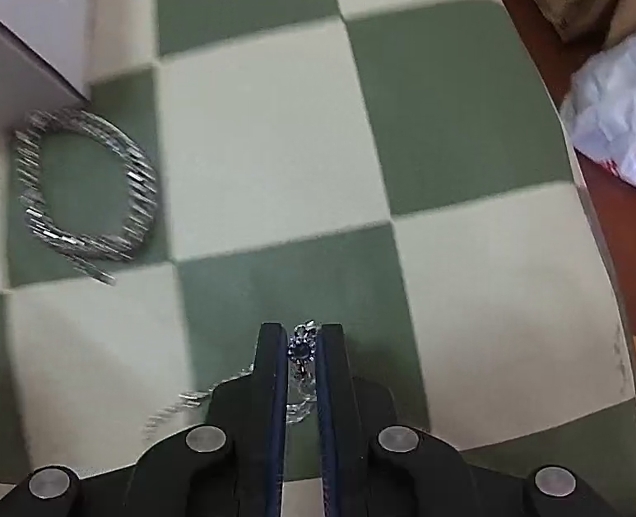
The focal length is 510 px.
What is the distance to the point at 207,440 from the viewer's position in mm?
75

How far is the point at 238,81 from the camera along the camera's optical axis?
17.6 centimetres

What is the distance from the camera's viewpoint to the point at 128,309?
0.169 metres

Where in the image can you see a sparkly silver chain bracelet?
(192,401)

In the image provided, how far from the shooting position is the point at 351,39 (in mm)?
174

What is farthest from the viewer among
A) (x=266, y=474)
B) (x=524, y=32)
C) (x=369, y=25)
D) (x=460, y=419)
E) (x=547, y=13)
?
(x=524, y=32)

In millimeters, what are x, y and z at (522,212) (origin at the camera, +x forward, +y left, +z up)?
(161, -69, 14)

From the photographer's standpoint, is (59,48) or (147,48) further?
(147,48)

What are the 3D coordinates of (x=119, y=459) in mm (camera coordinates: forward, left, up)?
(162, 70, -73)

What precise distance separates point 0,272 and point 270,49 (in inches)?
5.47

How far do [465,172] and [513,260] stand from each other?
34 millimetres

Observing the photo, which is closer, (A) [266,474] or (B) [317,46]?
(A) [266,474]

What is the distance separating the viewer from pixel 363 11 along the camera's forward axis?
0.175 metres

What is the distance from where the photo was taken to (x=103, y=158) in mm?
177

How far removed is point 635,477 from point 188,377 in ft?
0.536

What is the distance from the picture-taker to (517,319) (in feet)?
0.515

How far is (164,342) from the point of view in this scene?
0.166m

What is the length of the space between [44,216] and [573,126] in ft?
1.932
